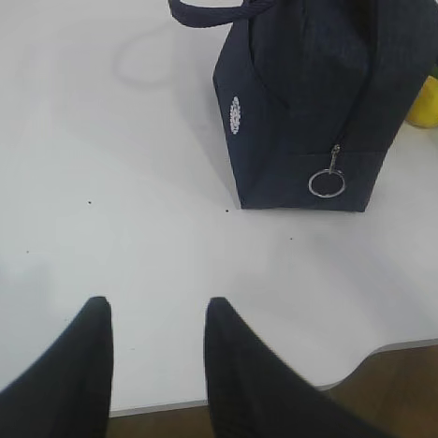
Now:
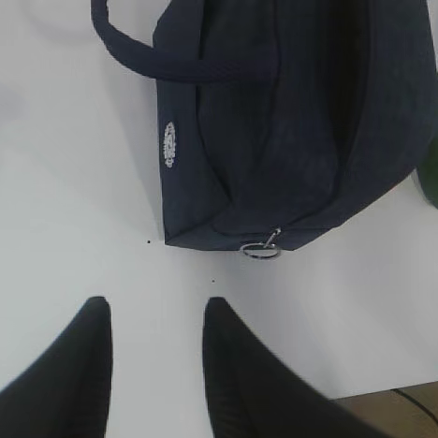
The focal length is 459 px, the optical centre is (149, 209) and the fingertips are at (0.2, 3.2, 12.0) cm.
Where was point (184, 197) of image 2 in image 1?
[252, 141]
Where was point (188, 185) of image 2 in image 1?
[254, 128]
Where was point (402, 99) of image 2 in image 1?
out of view
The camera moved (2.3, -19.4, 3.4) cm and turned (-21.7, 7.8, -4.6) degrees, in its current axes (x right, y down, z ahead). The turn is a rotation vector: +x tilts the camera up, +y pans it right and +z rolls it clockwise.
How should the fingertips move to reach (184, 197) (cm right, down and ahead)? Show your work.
Match in image 1: (252, 141)
Lens distortion: small
With the camera's turn undone = (252, 141) rotated by (21.7, -7.8, 4.6) degrees = (210, -46)
Parallax in y = -46 - 197 = -243 px
Pixels from centre = -46 - 209 = -255 px
Depth = (focal length × move down - pixels from centre × move ahead) / parallax = (459 × (-19.4) - (-255) × 3.4) / (-243) = (-8904.6 - (-867)) / (-243) = -8037.6 / (-243) = 33.1 cm
Right of the camera = (x - centre x) × depth / focal length = (184 - 149) × 33.1 / 459 = 2.5 cm
Down from the camera = (y - centre y) × depth / focal length = (197 - 209) × 33.1 / 459 = -0.9 cm
From the fingertips = (right, down, depth) - fingertips = (2.5, -0.9, 33.1) - (0.2, 3.2, 12.0) = (2.3, -4.1, 21.1) cm
Is that point where the fingertips would close? no
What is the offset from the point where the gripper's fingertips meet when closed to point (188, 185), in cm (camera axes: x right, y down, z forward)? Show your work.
Match in image 1: (254, 128)
Lens distortion: small
With the camera's turn undone = (254, 128) rotated by (21.7, -7.8, 4.6) degrees = (214, -62)
Parallax in y = -62 - 185 = -247 px
Pixels from centre = -62 - 209 = -271 px
Depth = (focal length × move down - pixels from centre × move ahead) / parallax = (459 × (-19.4) - (-271) × 3.4) / (-247) = (-8904.6 - (-921.4)) / (-247) = -7983.2 / (-247) = 32.3 cm
Right of the camera = (x - centre x) × depth / focal length = (188 - 149) × 32.3 / 459 = 2.7 cm
Down from the camera = (y - centre y) × depth / focal length = (185 - 209) × 32.3 / 459 = -1.7 cm
From the fingertips = (right, down, depth) - fingertips = (2.7, -1.7, 32.3) - (0.2, 3.2, 12.0) = (2.5, -4.9, 20.3) cm
Is that point where the fingertips would close? no
